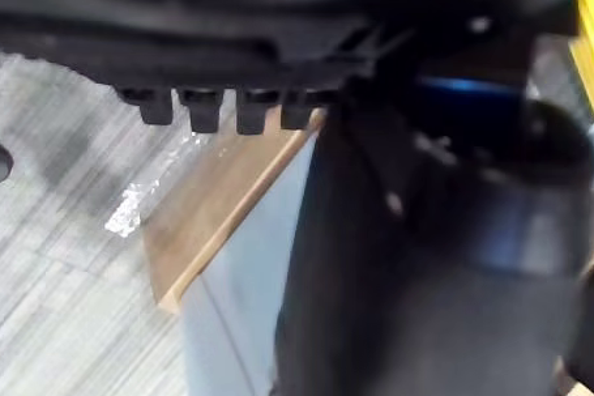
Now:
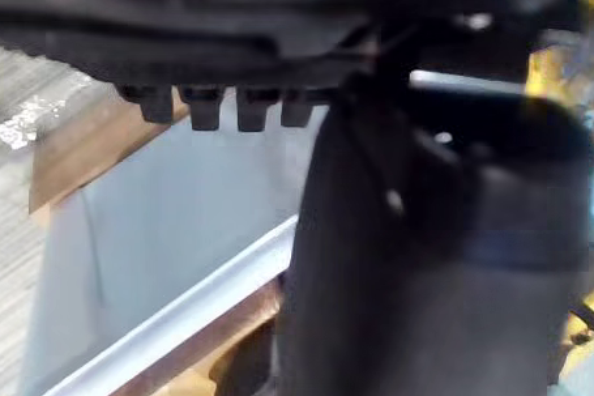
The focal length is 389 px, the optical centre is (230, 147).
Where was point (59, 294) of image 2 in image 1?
[212, 393]
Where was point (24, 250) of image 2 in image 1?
[153, 331]
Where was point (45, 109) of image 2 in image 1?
[143, 192]
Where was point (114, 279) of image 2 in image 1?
[268, 370]
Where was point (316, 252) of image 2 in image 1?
on the gripper
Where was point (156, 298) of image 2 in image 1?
hidden
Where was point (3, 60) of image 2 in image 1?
[98, 158]
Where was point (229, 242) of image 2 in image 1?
hidden
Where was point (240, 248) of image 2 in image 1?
hidden
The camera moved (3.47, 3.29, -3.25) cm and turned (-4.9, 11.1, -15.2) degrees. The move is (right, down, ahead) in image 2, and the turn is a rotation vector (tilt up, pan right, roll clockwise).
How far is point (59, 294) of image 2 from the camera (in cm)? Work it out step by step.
Match in image 1: (212, 393)
Lens distortion: small
Without the rotation = (212, 393) rotated by (4.9, -11.1, 15.2) degrees = (78, 335)
Disparity in y = 335 - 294 = 41 px
Pixels from centre = 335 - 147 = 188 px
Depth = (focal length · move down - pixels from centre · move ahead) / disparity = (389 · 3.29 - 188 · (-3.25)) / 41 = (1279.81 - (-611)) / 41 = 1890.81 / 41 = 46.1 cm
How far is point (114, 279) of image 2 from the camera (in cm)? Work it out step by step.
Match in image 1: (268, 370)
Lens distortion: small
Without the rotation = (268, 370) rotated by (4.9, -11.1, 15.2) degrees = (139, 323)
Disparity in y = 323 - 279 = 44 px
Pixels from centre = 323 - 147 = 176 px
Depth = (focal length · move down - pixels from centre · move ahead) / disparity = (389 · 3.29 - 176 · (-3.25)) / 44 = (1279.81 - (-572)) / 44 = 1851.81 / 44 = 42.1 cm
